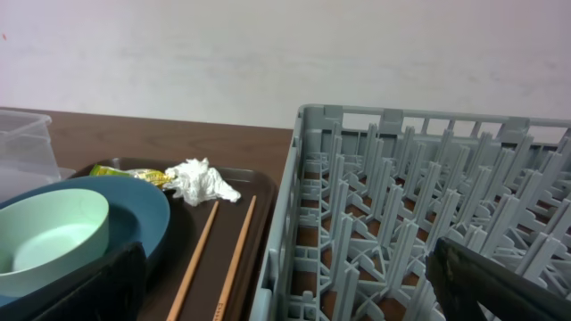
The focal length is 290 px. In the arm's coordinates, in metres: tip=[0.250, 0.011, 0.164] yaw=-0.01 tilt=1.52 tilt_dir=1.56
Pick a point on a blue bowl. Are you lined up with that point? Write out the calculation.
Blue bowl: pixel (135, 214)
Where the gripper would land, going straight down: below the picture
Gap right in the picture ≈ -0.181 m
Gap up in the picture ≈ 0.212 m
Picture right, in the arm's axes = (cos(yaw), sin(yaw)) = (cos(-0.01), sin(-0.01)) = (1.000, -0.010)
Picture up, in the arm's axes = (-sin(yaw), cos(yaw)) = (0.010, 1.000)
Move = gap right × picture right + gap up × picture up = -0.181 × (1.000, -0.010) + 0.212 × (0.010, 1.000) = (-0.179, 0.214) m
New position = tip + move = (0.250, 0.011) + (-0.179, 0.214) = (0.071, 0.225) m
Length of the move = √((-0.179)² + 0.214²) = 0.279 m
Lined up (within 0.02 m)? 0.279 ≥ 0.02, so no
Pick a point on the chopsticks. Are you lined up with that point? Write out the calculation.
Chopsticks: pixel (235, 259)
Where the gripper would land, going straight down: below the picture
Gap right in the picture ≈ -0.052 m
Gap up in the picture ≈ 0.153 m
Picture right, in the arm's axes = (cos(yaw), sin(yaw)) = (cos(-0.01), sin(-0.01)) = (1.000, -0.010)
Picture up, in the arm's axes = (-sin(yaw), cos(yaw)) = (0.010, 1.000)
Move = gap right × picture right + gap up × picture up = -0.052 × (1.000, -0.010) + 0.153 × (0.010, 1.000) = (-0.050, 0.154) m
New position = tip + move = (0.250, 0.011) + (-0.050, 0.154) = (0.200, 0.165) m
Length of the move = √((-0.050)² + 0.154²) = 0.162 m
Lined up (within 0.02 m)? 0.162 ≥ 0.02, so no
